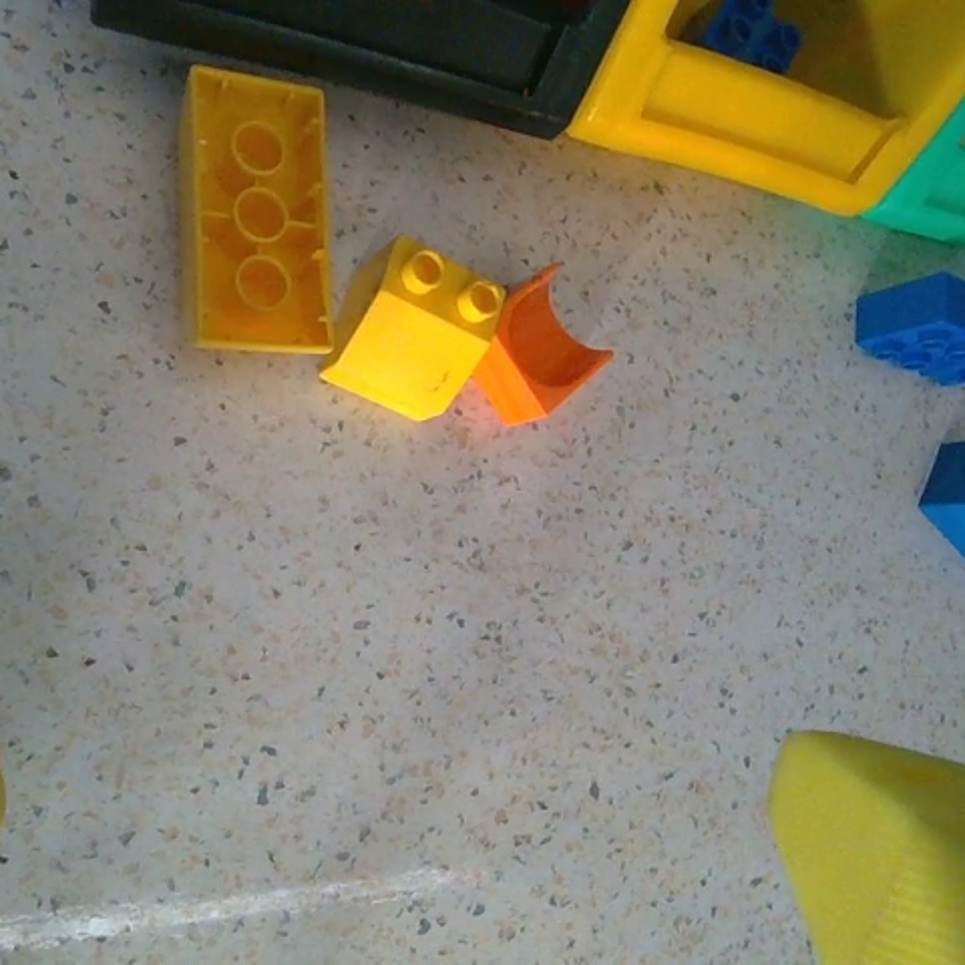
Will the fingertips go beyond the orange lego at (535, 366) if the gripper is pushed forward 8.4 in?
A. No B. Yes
B

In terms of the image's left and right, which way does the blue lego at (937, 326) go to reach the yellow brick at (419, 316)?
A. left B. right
A

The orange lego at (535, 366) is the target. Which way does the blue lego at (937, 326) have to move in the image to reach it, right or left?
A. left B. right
A

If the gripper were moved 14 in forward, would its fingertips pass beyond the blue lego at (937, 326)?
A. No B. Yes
B

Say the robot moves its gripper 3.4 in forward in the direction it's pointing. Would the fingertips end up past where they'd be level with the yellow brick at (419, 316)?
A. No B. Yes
A

